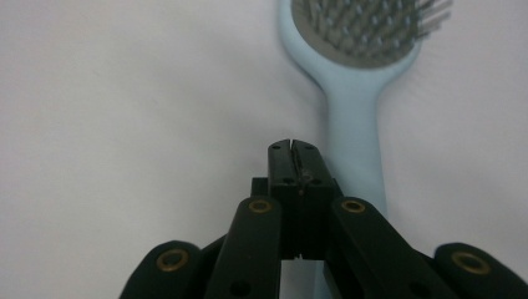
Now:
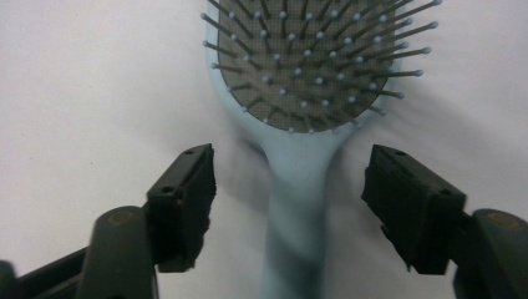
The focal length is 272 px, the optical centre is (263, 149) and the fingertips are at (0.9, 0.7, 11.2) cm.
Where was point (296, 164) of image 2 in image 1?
[352, 96]
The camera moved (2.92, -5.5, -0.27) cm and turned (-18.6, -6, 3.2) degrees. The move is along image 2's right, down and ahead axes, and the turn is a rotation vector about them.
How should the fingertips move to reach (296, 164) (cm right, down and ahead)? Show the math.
In image 1: (352, 96)
Lens distortion: small
Without the rotation = (352, 96) rotated by (18.6, 6, -3.2) degrees = (393, -18)
Disparity in y = -18 - 164 = -182 px
Pixels from centre = -18 - 149 = -167 px
Depth = (focal length * move down - pixels from centre * move ahead) / disparity = (272 * (-5.5) - (-167) * (-0.27)) / (-182) = (-1496 - 45.09) / (-182) = -1541.09 / (-182) = 8.5 cm
Right of the camera = (x - centre x) * depth / focal length = (296 - 263) * 8.5 / 272 = 1.0 cm
Down from the camera = (y - centre y) * depth / focal length = (164 - 149) * 8.5 / 272 = 0.5 cm
From the fingertips = (right, down, depth) - fingertips = (1.0, 0.5, 8.5) - (0.9, 0.7, 11.2) = (0.1, -0.2, -2.7) cm
Between the fingers? maybe
